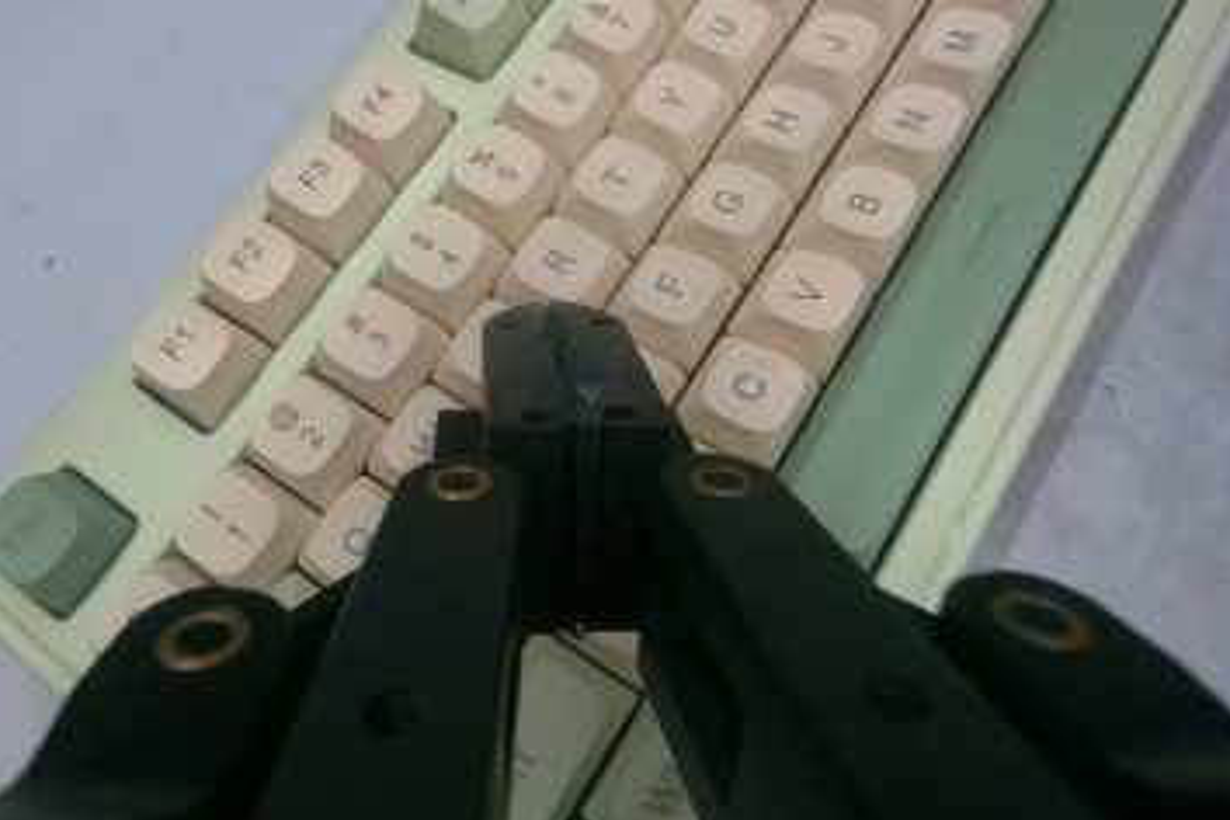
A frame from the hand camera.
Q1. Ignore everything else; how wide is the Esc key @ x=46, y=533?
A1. 2.0 centimeters

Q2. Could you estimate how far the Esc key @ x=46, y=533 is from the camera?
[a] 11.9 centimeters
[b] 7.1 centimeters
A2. a

